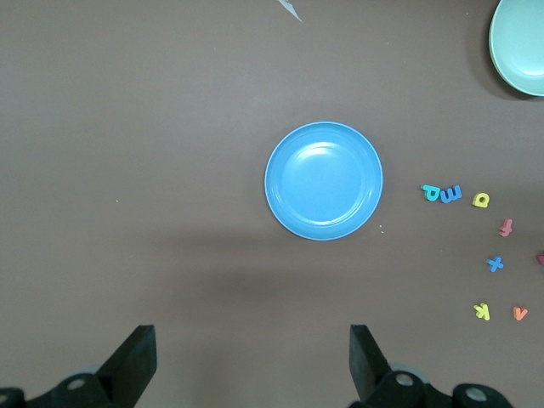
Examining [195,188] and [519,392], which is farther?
[519,392]

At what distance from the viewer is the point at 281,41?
533mm

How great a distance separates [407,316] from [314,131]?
1.270 feet

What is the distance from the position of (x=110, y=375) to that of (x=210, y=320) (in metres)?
0.516

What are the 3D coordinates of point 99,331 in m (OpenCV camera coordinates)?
(-0.322, 0.226, 0.598)

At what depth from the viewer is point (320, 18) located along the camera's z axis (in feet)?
1.737

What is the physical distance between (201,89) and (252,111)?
8.9 cm

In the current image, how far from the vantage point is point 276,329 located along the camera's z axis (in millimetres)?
611

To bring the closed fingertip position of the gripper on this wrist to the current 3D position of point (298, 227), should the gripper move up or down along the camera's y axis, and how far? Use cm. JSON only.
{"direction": "up", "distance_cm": 2.9}

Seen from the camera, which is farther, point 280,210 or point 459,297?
point 459,297

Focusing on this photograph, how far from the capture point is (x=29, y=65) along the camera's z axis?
0.523 metres

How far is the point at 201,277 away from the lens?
1.935ft

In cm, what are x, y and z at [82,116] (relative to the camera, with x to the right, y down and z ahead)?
(-31.8, -15.0, 53.9)

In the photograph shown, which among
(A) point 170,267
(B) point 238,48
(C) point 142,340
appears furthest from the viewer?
(A) point 170,267

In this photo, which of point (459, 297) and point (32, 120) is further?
point (459, 297)

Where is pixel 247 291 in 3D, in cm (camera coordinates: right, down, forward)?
(-4.9, 15.3, 59.7)

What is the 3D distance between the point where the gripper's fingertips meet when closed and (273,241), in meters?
0.420

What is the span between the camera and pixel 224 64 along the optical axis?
53.5cm

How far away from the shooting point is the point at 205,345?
61.1 centimetres

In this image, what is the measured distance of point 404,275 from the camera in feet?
1.984

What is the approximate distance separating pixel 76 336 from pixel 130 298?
126 mm

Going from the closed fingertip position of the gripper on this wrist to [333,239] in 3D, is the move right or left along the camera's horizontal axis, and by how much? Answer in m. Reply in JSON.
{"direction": "right", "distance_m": 0.111}

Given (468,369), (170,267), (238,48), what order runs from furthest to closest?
1. (468,369)
2. (170,267)
3. (238,48)

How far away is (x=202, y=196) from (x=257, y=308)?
0.225 m

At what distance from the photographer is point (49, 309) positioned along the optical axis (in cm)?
58.9

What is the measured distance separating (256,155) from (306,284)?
0.248m

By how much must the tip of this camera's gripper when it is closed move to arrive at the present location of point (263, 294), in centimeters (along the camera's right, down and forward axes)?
(-1.1, 9.5, 43.5)
